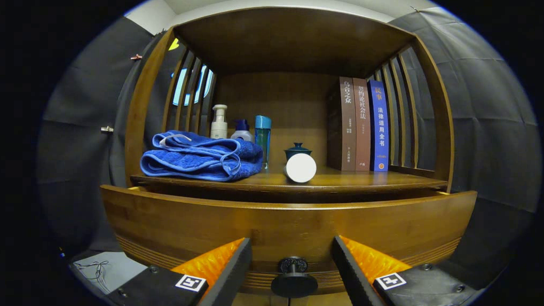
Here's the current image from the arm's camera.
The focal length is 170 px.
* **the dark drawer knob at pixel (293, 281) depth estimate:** 8.9 centimetres
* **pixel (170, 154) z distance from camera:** 22.4 centimetres
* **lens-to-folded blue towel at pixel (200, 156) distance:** 22.7 centimetres
